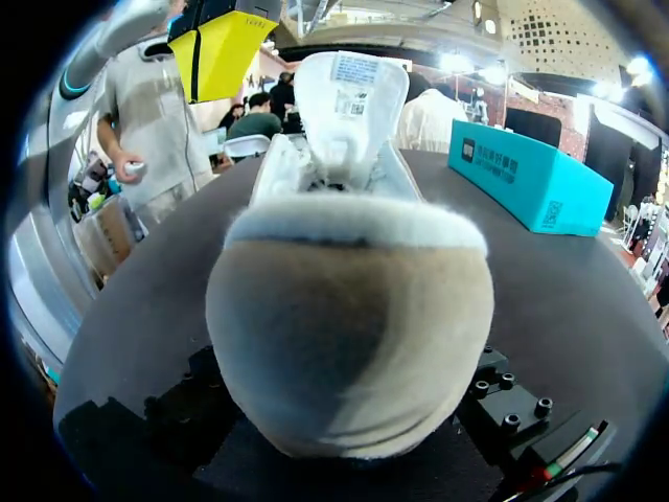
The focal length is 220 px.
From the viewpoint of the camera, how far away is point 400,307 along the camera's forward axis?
1.57 inches

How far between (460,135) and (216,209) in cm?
56.4

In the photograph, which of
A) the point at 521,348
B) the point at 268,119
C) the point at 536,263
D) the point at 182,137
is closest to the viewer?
the point at 521,348

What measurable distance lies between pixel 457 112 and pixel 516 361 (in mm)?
1154

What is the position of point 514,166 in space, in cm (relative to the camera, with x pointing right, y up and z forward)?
(28.4, 15.5, 27.5)

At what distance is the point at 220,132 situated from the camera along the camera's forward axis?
1885 mm

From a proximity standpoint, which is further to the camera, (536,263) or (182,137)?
(182,137)

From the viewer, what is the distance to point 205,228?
0.27 meters

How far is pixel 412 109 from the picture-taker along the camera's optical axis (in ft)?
2.86

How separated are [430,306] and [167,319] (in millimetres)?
212

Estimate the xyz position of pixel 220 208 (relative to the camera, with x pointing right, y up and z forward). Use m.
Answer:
(-0.221, 0.083, 0.324)

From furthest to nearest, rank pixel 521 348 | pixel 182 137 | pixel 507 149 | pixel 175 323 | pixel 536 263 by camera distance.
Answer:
pixel 182 137
pixel 507 149
pixel 536 263
pixel 175 323
pixel 521 348

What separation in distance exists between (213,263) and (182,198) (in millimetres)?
670

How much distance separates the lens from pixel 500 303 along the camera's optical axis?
158mm

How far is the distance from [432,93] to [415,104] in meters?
0.12

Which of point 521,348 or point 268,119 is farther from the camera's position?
point 268,119

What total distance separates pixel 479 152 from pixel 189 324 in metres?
0.55

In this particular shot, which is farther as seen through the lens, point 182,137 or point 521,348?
point 182,137

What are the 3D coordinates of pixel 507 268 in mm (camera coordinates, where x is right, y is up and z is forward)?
(172, -12, 195)

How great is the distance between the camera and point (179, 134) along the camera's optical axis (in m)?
0.55

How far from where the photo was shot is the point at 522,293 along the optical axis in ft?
0.54

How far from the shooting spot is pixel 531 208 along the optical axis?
25.1cm

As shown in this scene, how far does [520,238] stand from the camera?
0.24 meters
